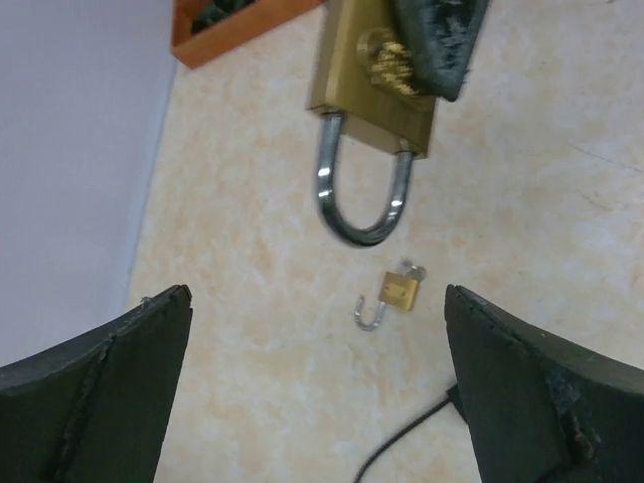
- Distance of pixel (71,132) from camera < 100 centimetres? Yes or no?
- Yes
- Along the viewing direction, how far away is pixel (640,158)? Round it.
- 36 centimetres
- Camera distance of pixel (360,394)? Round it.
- 44 centimetres
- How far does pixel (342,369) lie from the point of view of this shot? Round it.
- 46 centimetres
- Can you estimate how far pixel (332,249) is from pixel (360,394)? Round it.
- 16 centimetres
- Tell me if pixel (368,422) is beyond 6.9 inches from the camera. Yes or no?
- Yes
